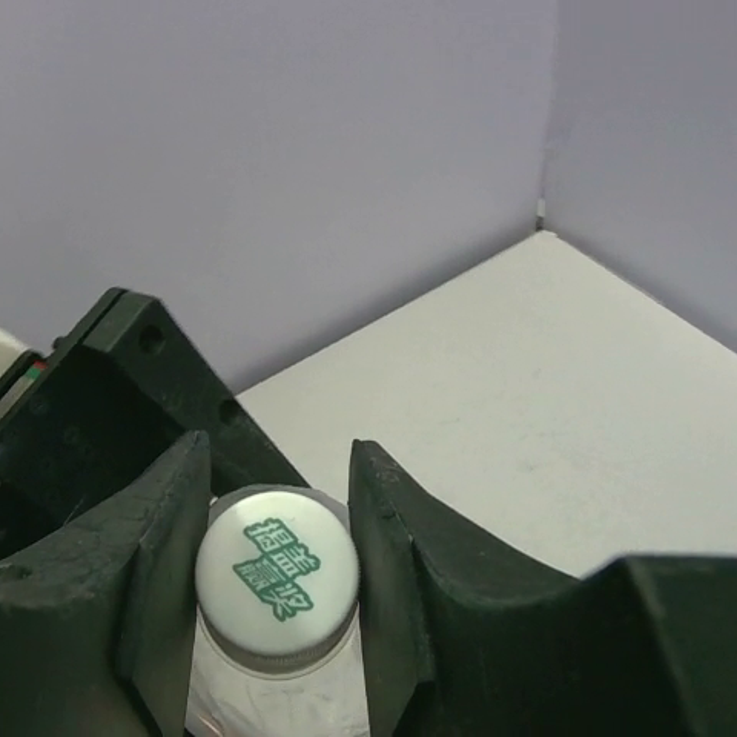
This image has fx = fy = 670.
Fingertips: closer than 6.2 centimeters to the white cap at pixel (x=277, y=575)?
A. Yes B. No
A
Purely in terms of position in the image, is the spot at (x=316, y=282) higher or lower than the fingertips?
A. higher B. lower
A
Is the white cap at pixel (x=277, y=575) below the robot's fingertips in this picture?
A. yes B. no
A
